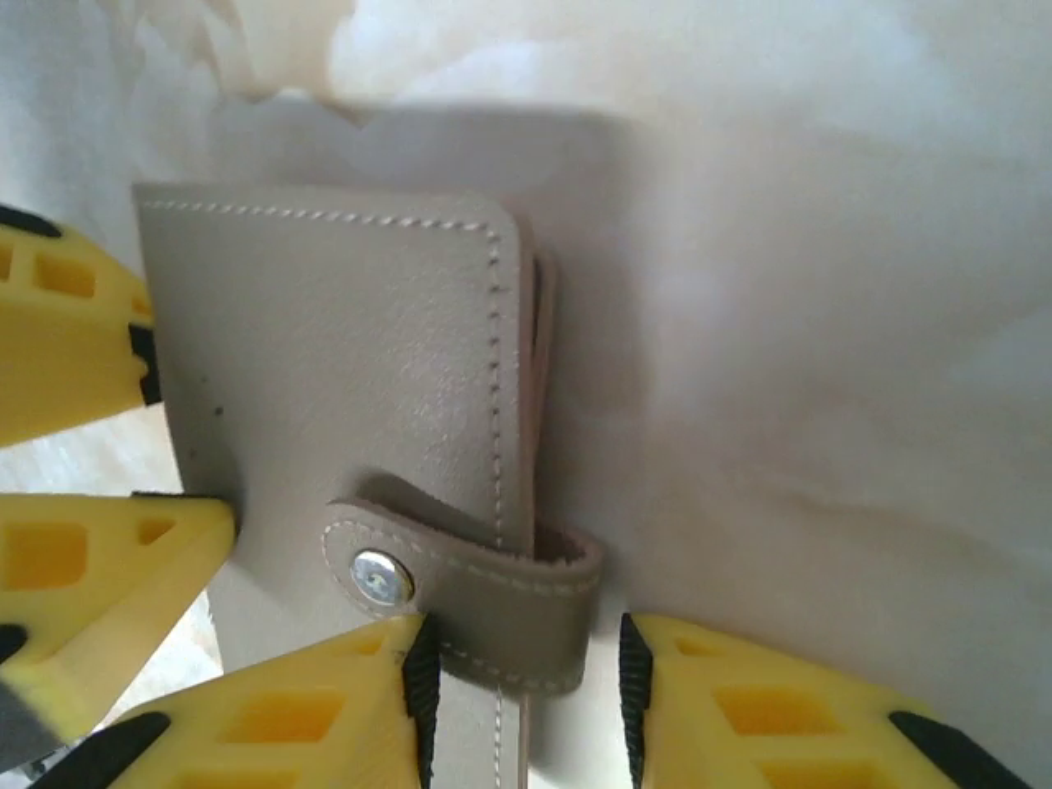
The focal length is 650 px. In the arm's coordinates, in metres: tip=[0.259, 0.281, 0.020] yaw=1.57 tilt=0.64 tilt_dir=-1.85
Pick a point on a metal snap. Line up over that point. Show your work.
Metal snap: at (380, 576)
Spot straight below the gripper: (530, 645)
Gap right in the image ≈ -0.019 m
Gap up in the image ≈ 0.010 m
Image right, in the arm's axes = (cos(yaw), sin(yaw)) = (cos(1.57), sin(1.57)) = (0.001, 1.000)
Image up, in the arm's axes = (-sin(yaw), cos(yaw)) = (-1.000, 0.001)
Move = gap right × image right + gap up × image up = -0.019 × (0.001, 1.000) + 0.010 × (-1.000, 0.001) = (-0.010, -0.019) m
Goal = tip + move = (0.259, 0.281) + (-0.010, -0.019) = (0.249, 0.262) m
Length of the move = √((-0.010)² + (-0.019)²) = 0.021 m
Already lined up (within 0.02 m)? 0.021 ≥ 0.02, so no
